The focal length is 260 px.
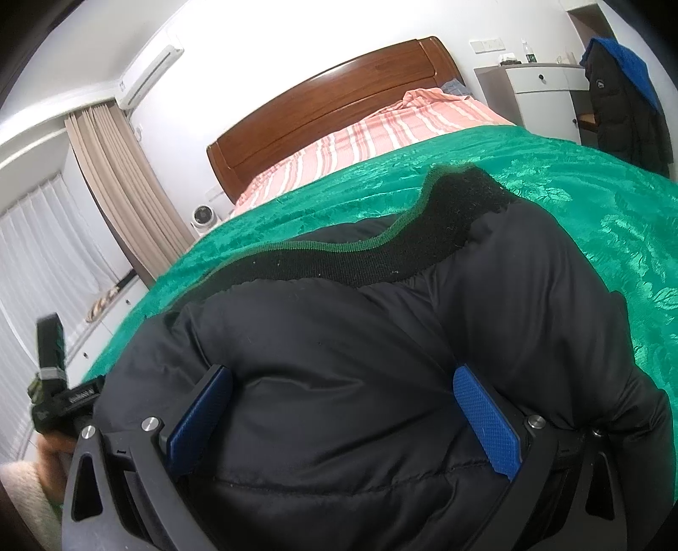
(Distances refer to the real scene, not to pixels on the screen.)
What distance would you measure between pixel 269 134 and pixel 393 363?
1.932 m

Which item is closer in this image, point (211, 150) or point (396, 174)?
point (396, 174)

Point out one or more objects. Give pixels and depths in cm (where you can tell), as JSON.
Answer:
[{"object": "cabinet", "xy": [543, 98]}, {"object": "air conditioner", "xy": [151, 79]}, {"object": "jacket", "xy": [360, 360], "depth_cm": 10.2}, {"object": "hanging coat", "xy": [623, 102]}, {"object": "striped sheet", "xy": [382, 136], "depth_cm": 115.7}, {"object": "fan", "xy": [204, 215], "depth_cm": 201.5}]

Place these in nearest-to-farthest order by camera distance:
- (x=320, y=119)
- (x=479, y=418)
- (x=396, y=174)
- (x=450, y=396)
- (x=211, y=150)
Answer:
1. (x=479, y=418)
2. (x=450, y=396)
3. (x=396, y=174)
4. (x=320, y=119)
5. (x=211, y=150)

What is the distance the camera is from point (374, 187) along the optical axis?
51.3 centimetres

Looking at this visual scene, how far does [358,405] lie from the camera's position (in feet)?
0.291

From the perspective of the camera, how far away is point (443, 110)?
107.7 cm

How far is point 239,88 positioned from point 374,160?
1.495 m

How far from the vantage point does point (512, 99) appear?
36.34 inches

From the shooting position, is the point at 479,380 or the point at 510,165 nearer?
the point at 479,380

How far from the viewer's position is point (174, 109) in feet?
4.985

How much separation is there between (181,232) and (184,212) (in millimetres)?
211

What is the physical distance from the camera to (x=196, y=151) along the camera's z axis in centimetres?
176.1

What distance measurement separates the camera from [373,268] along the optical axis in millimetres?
139

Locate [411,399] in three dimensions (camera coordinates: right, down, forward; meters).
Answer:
(0.027, 0.042, 0.093)

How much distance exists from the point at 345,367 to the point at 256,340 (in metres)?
0.041

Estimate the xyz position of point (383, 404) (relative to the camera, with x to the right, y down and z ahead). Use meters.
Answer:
(0.015, 0.042, 0.089)

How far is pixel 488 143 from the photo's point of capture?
51.7 centimetres
